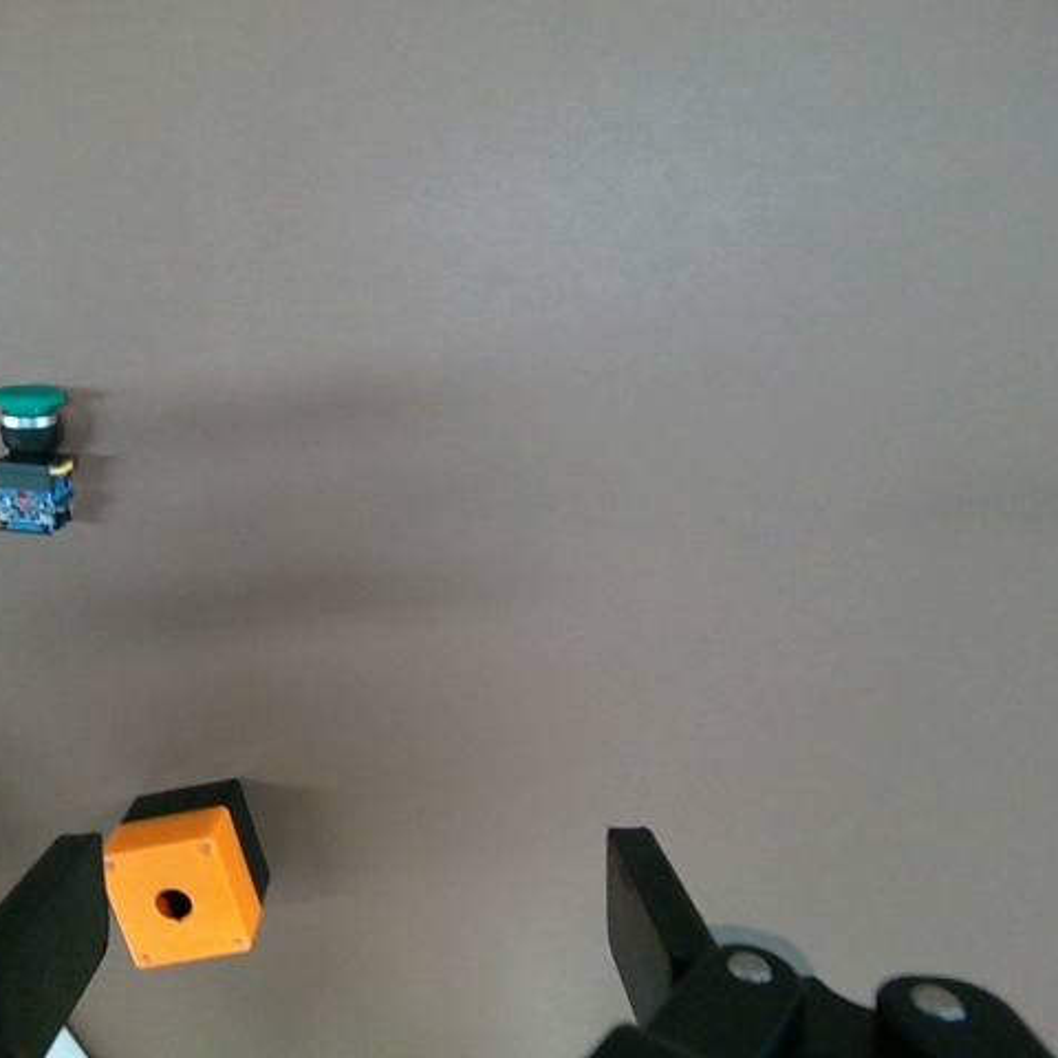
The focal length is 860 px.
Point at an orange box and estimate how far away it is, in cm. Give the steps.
Location: (184, 865)
Edges: (171, 791), (201, 958)
Size in pixels = √((201 - 171)² + (958 - 791)²) = 170 px
Actual size ≈ 9.8 cm
Depth = focal length · actual size / size in pixels = 860 · 9.8 / 170 = 49.6 cm
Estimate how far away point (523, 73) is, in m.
0.42
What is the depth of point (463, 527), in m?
0.49
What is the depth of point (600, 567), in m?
0.49
